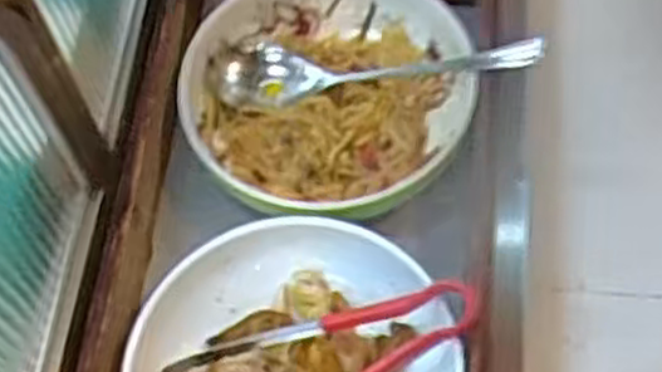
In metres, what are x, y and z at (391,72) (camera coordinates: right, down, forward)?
(0.054, -0.100, 0.843)

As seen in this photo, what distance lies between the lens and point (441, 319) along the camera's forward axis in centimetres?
69.7

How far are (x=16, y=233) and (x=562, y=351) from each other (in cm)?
51.2

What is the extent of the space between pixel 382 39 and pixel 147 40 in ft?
0.689

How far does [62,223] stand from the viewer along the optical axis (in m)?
0.707

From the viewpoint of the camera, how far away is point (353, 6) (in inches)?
34.61

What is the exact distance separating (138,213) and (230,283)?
9.5cm

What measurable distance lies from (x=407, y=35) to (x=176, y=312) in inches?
12.99

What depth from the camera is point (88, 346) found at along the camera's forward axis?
0.707 meters

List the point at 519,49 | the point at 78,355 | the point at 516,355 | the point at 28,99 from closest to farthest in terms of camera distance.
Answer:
1. the point at 28,99
2. the point at 78,355
3. the point at 519,49
4. the point at 516,355

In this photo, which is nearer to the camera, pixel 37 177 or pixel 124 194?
pixel 37 177

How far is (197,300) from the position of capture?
2.484ft

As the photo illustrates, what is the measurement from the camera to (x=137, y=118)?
781mm

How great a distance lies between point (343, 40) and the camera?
0.883 m

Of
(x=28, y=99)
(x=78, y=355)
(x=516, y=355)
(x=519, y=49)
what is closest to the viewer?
(x=28, y=99)

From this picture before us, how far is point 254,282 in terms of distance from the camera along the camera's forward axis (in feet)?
2.488

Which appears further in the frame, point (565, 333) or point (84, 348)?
point (565, 333)

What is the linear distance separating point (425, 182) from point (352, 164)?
3.28 inches

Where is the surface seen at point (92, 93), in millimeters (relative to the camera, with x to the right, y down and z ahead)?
(-183, -71, 734)

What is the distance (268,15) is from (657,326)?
0.473 meters

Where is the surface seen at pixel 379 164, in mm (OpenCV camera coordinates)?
(42, -19, 819)

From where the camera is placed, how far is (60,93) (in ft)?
2.204

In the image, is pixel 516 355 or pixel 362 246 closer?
pixel 362 246
